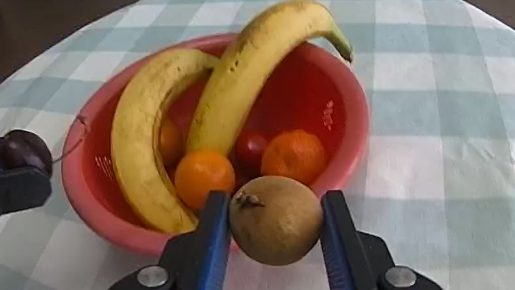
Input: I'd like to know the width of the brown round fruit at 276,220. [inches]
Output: 1.0 in
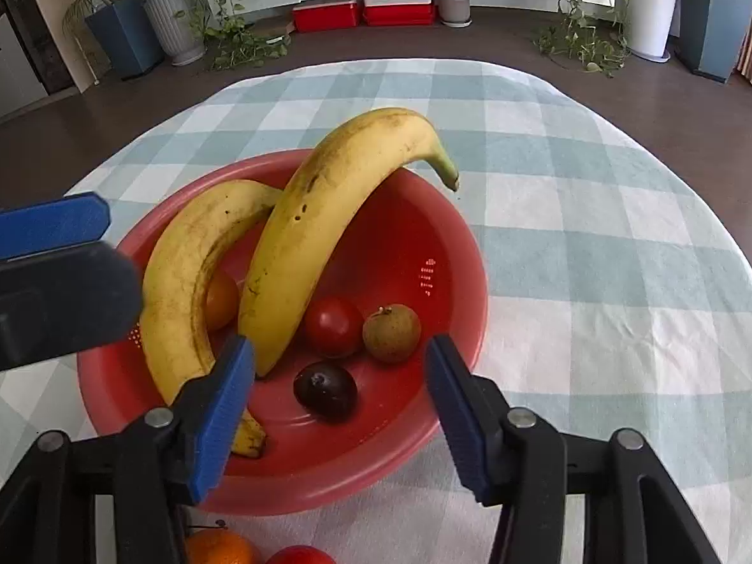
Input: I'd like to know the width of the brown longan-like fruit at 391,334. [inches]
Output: 1.0 in
